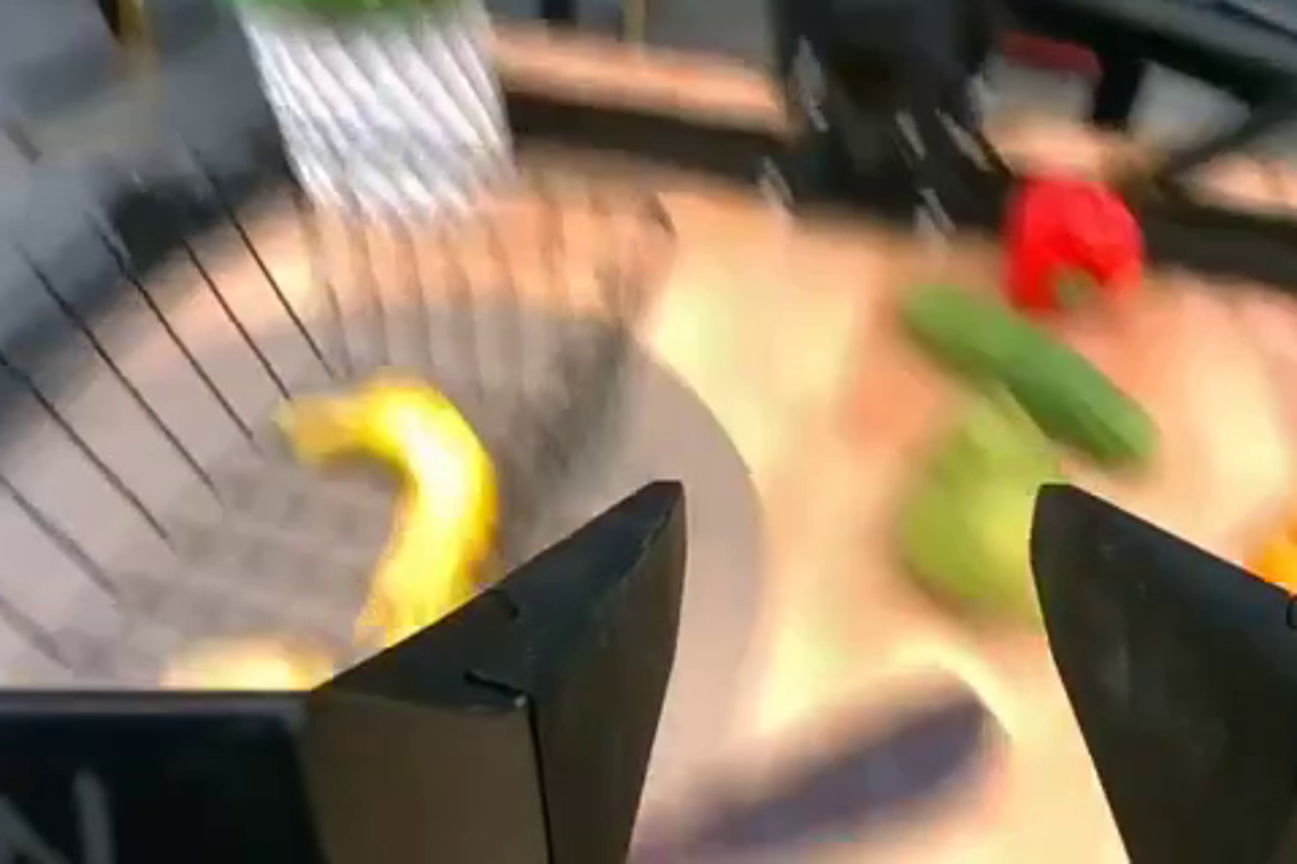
Prompt: What's the camera's distance to the green pear? [inches] Leave out the unit.
Response: 13.9

Prompt: Which would the camera see as farther away: the cucumber or the banana?
Response: cucumber

Prompt: How wide is the cucumber from the gripper's point of view? [inches] Leave out the unit.
Response: 1.4

Prompt: What's the span of the cucumber along its longest direction? [inches] Leave out the unit.
Response: 5.9

Prompt: How much is the distance from the banana at (423, 499) to the green pear at (965, 505)? [inches] Leave out the unit.
Response: 8.9

